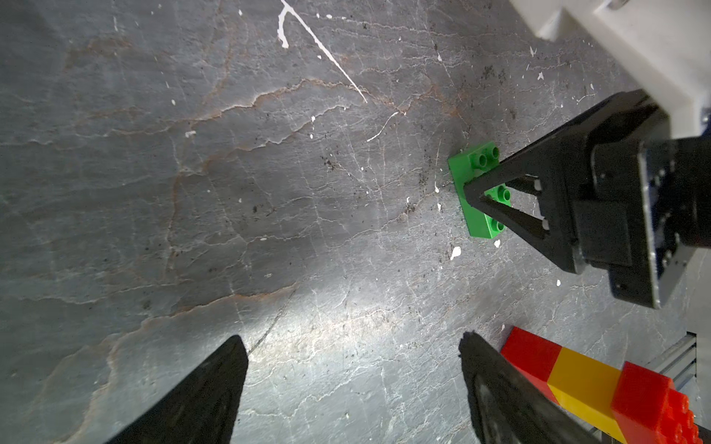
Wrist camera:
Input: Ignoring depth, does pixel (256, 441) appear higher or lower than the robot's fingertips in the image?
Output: In the image, pixel (256, 441) appears lower than the robot's fingertips.
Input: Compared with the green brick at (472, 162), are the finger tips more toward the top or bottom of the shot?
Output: The finger tips are closer to the bottom edge than the green brick at (472, 162).
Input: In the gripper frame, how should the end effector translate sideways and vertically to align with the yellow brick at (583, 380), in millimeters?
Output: Go 162mm to the right and 90mm down.
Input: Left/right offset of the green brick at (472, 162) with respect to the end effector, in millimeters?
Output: My estimate is 85mm to the right.
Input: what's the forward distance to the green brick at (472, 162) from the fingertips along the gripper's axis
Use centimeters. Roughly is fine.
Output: 11cm.
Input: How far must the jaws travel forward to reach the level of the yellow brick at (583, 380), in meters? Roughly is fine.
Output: 0.04m along the approach axis.
